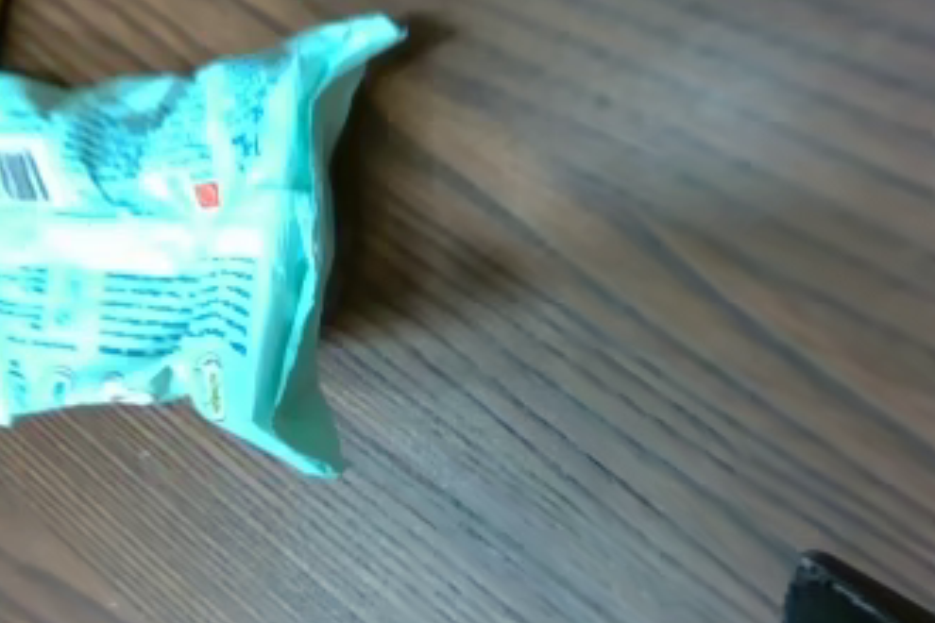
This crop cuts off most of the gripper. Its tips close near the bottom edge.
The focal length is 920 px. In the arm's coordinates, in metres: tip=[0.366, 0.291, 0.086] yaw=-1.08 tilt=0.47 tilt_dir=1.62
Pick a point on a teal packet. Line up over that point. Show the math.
Teal packet: at (151, 202)
Where the gripper would land: (581, 347)
Offset right in the picture ≈ -0.084 m
Offset up in the picture ≈ 0.025 m
Picture right, in the arm's axes = (cos(yaw), sin(yaw)) = (cos(-1.08), sin(-1.08)) = (0.471, -0.882)
Picture up, in the arm's axes = (-sin(yaw), cos(yaw)) = (0.882, 0.471)
Move = offset right × picture right + offset up × picture up = -0.084 × (0.471, -0.882) + 0.025 × (0.882, 0.471) = (-0.018, 0.086) m
Target = tip + move = (0.366, 0.291) + (-0.018, 0.086) = (0.348, 0.377) m
Distance to move = √((-0.018)² + 0.086²) = 0.088 m
Already lined up (within 0.02 m)? 0.088 ≥ 0.02, so no
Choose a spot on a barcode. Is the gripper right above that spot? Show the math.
Barcode: at (21, 171)
Where the gripper would land: (581, 347)
Offset right in the picture ≈ -0.122 m
Offset up in the picture ≈ 0.029 m
Picture right, in the arm's axes = (cos(yaw), sin(yaw)) = (cos(-1.08), sin(-1.08)) = (0.471, -0.882)
Picture up, in the arm's axes = (-sin(yaw), cos(yaw)) = (0.882, 0.471)
Move = offset right × picture right + offset up × picture up = -0.122 × (0.471, -0.882) + 0.029 × (0.882, 0.471) = (-0.032, 0.121) m
Target = tip + move = (0.366, 0.291) + (-0.032, 0.121) = (0.334, 0.412) m
Distance to move = √((-0.032)² + 0.121²) = 0.125 m
Lined up (within 0.02 m)? 0.125 ≥ 0.02, so no
